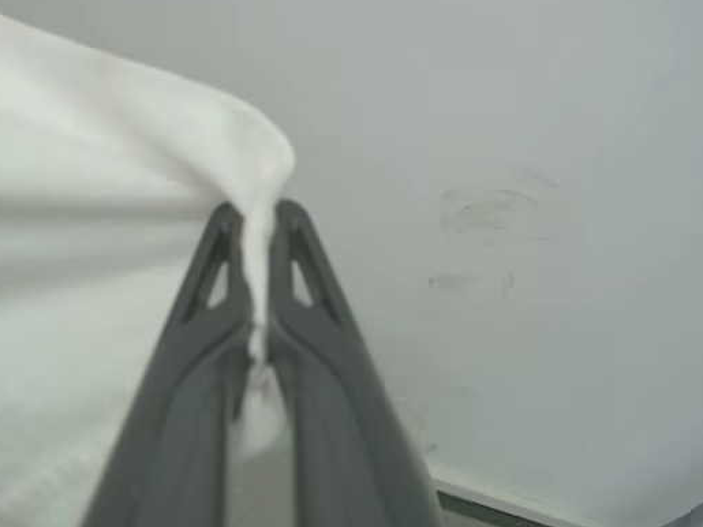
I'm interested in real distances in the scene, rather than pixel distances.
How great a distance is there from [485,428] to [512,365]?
0.387ft

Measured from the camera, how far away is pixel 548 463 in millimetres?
913

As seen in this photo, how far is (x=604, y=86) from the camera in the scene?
1.797ft

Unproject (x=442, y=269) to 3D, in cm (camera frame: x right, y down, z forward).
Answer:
(8.8, 0.5, 67.9)

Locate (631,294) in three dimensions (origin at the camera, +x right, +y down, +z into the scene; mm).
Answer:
(273, 28, 709)

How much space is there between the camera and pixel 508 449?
35.08 inches

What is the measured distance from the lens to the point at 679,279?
69.7cm

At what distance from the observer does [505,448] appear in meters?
0.89

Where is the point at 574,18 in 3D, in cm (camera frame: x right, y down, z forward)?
(16.5, -18.3, 50.6)

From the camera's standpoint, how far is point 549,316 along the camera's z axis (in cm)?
72.6

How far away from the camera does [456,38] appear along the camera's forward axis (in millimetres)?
512

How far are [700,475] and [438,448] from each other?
33.8 centimetres

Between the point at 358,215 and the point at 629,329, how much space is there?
32.1 cm

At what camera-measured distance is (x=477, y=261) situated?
673 millimetres

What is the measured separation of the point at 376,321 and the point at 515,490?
1.255 feet

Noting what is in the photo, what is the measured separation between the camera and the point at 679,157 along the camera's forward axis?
0.60 m
